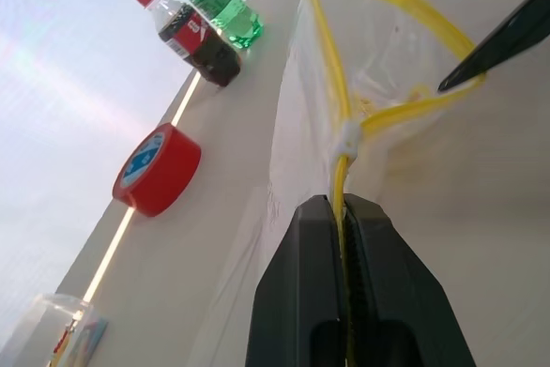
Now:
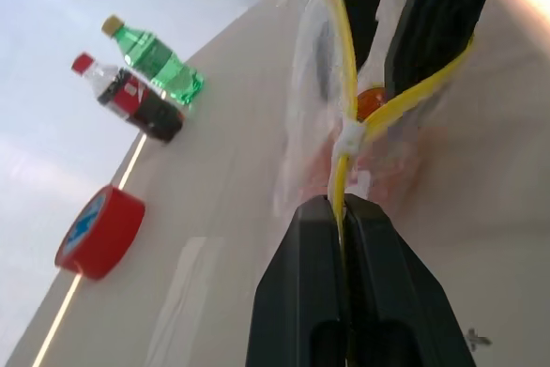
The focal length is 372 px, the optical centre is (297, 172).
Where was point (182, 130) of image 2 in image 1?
[239, 76]
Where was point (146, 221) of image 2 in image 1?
[202, 165]
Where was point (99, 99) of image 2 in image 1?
[161, 34]
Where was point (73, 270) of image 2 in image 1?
[127, 203]
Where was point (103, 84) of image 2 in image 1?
[166, 19]
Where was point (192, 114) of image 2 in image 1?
[250, 61]
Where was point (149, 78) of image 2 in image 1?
[211, 17]
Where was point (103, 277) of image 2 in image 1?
[157, 215]
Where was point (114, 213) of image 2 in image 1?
[172, 153]
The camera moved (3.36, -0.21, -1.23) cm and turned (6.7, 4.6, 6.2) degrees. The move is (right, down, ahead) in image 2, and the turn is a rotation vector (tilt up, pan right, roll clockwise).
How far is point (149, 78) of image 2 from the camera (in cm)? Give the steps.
Same point in image 1: (211, 17)
Lens distortion: small
Corrected for the turn = (211, 17) rotated by (-6.7, -4.6, -6.2) degrees = (169, 74)
Disparity in x = 169 - 149 = 20 px
Pixels from centre = 169 - 297 = -128 px
Depth = (focal length · move right - pixels from centre · move ahead) / disparity = (372 · 3.36 - (-128) · (-1.23)) / 20 = (1249.92 - 157.44) / 20 = 1092.48 / 20 = 54.6 cm
